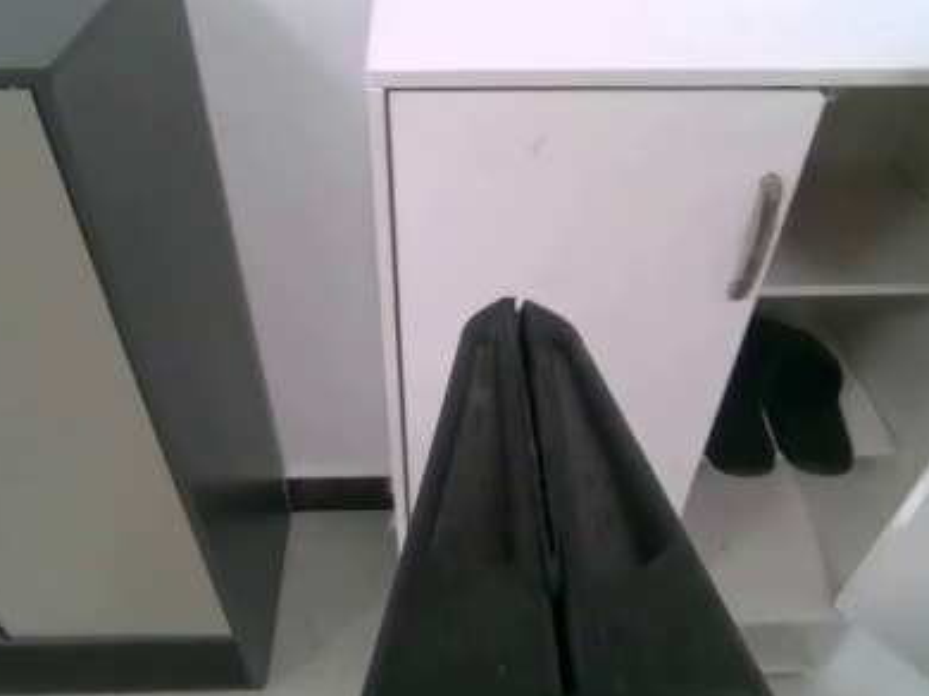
### Need depth of the dark baseboard @ (318, 494) from the camera.
(A) 288.5 centimetres
(B) 114.6 centimetres
(C) 181.8 centimetres
(D) 457.6 centimetres
B

### narrower than 3 centimetres, the black slipper @ (803, 413)?
(A) Yes
(B) No
B

### For this image, determine the depth of the black slipper @ (803, 413).
(A) 21.7 centimetres
(B) 41.6 centimetres
(C) 79.9 centimetres
C

